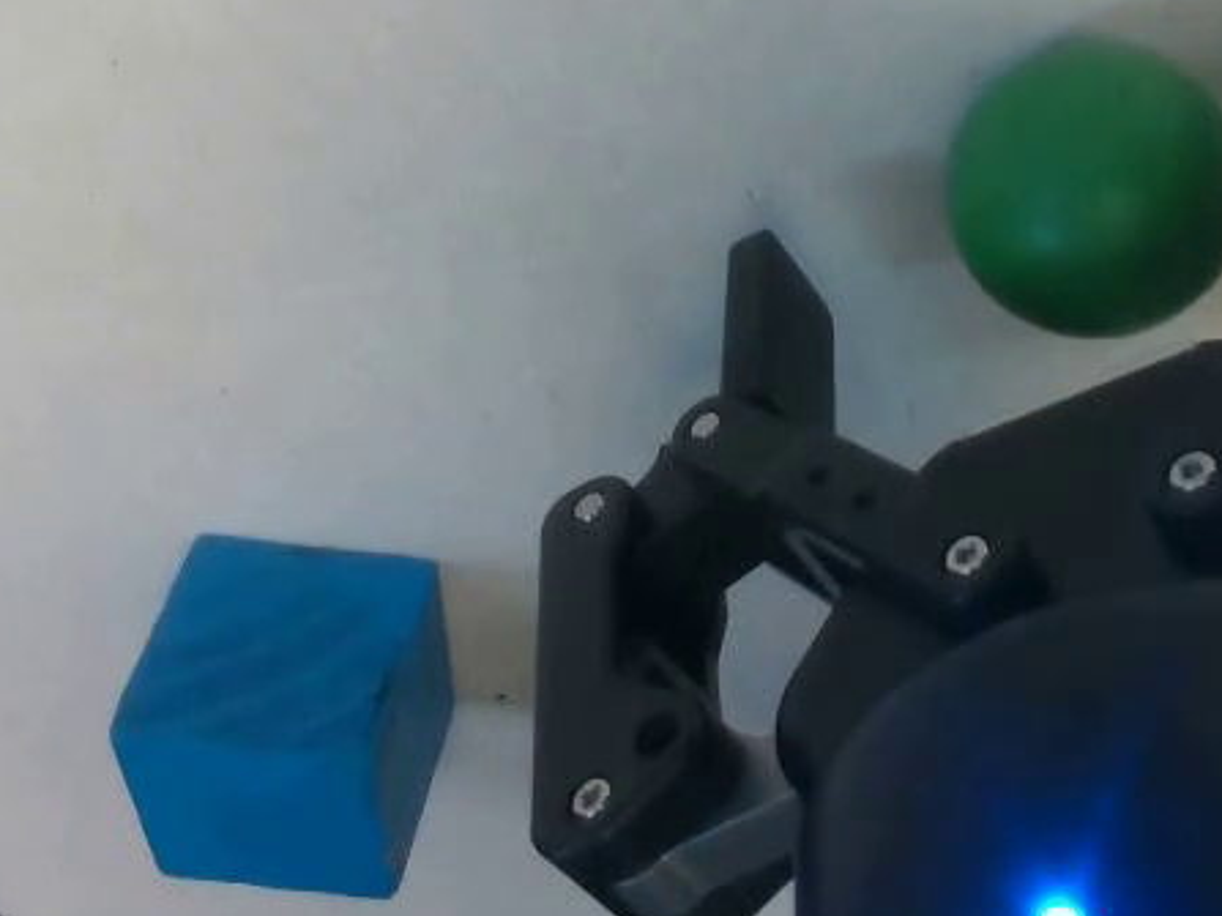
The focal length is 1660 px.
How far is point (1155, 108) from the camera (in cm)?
22.4
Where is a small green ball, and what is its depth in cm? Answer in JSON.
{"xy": [1094, 184], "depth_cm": 22.1}
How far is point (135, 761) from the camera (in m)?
0.31
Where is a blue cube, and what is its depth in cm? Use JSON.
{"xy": [274, 747], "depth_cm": 30.9}
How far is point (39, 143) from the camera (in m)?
0.28
